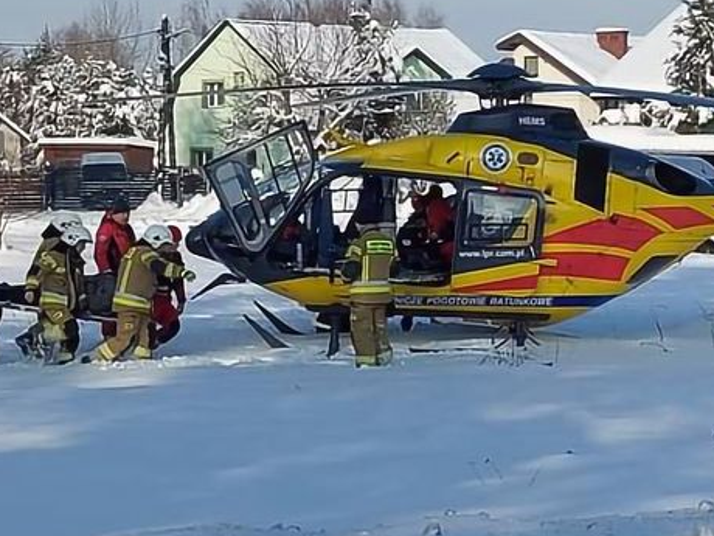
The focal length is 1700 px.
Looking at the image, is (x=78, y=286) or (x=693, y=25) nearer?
(x=78, y=286)

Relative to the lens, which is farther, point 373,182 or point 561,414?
point 373,182

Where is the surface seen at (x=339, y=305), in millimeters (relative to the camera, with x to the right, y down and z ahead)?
(-169, 360, 16472)

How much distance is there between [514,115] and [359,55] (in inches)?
2035

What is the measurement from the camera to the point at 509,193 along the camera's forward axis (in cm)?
1633

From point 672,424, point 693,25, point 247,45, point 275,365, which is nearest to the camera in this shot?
point 672,424

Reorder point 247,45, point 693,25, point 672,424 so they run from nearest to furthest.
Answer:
point 672,424 → point 693,25 → point 247,45

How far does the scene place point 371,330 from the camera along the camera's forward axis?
49.8 feet

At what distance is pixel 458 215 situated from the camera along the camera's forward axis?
16.4 m

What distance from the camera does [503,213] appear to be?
1638cm

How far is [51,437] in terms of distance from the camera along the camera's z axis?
37.4 feet

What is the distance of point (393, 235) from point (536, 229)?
138 cm

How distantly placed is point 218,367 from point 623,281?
4.12 metres

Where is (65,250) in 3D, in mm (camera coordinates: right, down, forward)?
(-2575, -150, 15330)

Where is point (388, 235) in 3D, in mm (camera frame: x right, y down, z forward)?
(298, -303, 15833)

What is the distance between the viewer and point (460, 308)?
16653mm

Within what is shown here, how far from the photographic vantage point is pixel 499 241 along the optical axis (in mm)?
16405

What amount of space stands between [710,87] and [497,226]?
4325cm

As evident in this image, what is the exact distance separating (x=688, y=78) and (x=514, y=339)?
4327 centimetres

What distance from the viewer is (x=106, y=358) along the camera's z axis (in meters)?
15.2

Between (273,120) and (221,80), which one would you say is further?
(221,80)

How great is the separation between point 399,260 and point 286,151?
154 centimetres

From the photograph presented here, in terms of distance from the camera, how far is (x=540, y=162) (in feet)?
53.6
